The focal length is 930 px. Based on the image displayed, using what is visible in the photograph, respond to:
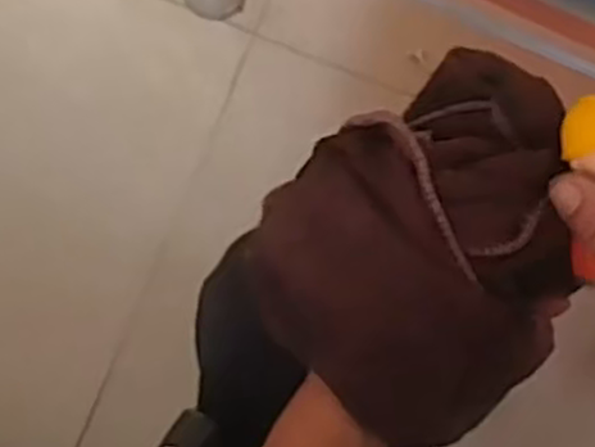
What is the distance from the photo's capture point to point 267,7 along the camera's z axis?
38.90 inches

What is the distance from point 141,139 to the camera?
1.01 meters

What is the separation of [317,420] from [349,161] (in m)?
0.11

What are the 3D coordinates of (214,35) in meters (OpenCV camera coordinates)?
(-0.082, -0.194, 0.993)

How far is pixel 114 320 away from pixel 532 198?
0.69 meters

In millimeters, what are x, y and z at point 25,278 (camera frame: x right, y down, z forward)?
(-277, 58, 1015)

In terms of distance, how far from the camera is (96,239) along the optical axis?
1.01 m

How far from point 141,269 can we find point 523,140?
653 millimetres

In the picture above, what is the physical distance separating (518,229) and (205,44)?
2.202 ft

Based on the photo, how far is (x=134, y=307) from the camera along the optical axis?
997 mm

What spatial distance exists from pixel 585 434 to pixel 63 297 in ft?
1.89

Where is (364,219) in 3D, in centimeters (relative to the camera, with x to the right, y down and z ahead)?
(2.8, -0.2, 37.6)

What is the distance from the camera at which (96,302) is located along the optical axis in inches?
39.59

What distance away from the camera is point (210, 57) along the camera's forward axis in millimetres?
995

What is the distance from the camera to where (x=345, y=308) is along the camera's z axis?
0.39m

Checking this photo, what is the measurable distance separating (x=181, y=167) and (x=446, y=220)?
0.66 meters

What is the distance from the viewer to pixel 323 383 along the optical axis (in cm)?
40.4

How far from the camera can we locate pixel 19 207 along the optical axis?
1029mm
